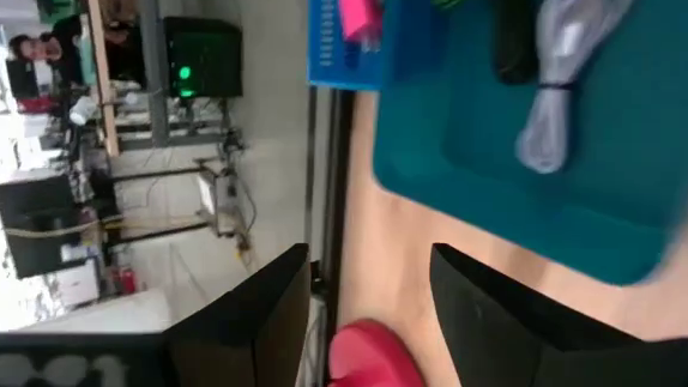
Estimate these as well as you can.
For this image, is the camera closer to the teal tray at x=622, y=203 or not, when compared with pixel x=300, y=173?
Yes.
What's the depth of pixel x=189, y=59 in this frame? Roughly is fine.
8 feet.
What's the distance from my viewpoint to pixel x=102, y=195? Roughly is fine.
8 feet.
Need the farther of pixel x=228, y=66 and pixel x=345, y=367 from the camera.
Pixel x=228, y=66.
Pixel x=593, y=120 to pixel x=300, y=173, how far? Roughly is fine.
6 feet.
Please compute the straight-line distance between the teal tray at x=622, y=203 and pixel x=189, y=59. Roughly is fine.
8 feet.
